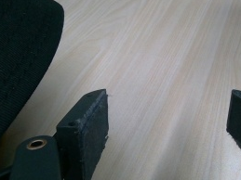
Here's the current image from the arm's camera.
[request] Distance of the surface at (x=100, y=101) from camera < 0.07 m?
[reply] No.
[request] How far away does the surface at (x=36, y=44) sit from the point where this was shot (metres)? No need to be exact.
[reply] The depth is 0.10 m.
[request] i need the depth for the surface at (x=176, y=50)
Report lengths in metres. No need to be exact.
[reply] Close to 0.22 m.
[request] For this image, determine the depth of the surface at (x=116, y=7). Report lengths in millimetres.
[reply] Estimated at 291 mm.
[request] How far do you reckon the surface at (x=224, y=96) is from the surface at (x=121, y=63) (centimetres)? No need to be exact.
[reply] They're about 11 cm apart.
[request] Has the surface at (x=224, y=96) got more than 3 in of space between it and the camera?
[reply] Yes.
